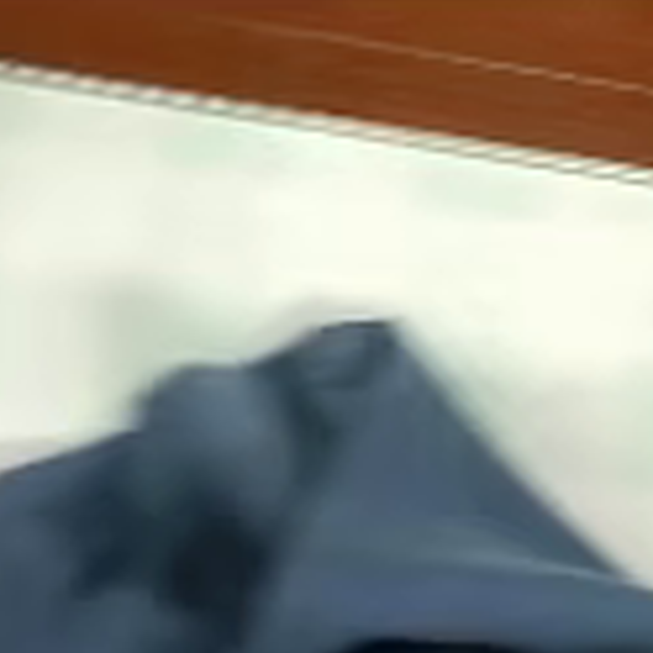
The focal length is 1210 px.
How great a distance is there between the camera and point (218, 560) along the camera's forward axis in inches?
13.84

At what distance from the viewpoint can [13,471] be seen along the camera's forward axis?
1.183 ft

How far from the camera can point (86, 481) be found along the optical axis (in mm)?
355

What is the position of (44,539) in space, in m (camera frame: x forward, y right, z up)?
(0.347, -0.083, -0.062)

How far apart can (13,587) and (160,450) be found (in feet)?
0.20

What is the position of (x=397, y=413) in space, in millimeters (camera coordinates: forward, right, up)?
(383, 22, -27)

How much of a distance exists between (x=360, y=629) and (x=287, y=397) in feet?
0.27

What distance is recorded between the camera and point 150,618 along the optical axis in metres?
0.34

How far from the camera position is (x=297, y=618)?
1.099 feet

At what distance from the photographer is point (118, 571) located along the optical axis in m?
0.35

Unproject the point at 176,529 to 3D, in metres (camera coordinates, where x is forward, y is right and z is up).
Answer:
(0.354, -0.045, -0.060)

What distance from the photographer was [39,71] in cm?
41.9

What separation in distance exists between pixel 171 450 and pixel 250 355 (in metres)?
0.05

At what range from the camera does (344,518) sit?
0.36 m

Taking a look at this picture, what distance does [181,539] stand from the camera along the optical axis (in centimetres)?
35.3

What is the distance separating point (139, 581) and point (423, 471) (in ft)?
0.32
